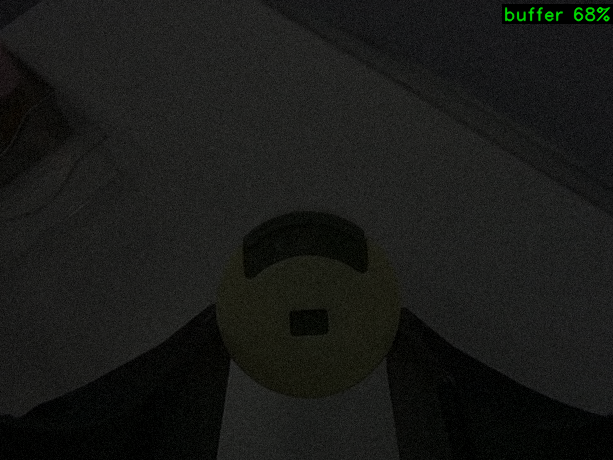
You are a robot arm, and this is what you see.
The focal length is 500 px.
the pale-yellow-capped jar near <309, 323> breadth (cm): 5
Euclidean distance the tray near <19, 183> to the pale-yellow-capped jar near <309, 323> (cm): 48
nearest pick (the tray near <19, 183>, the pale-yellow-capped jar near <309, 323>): pale-yellow-capped jar
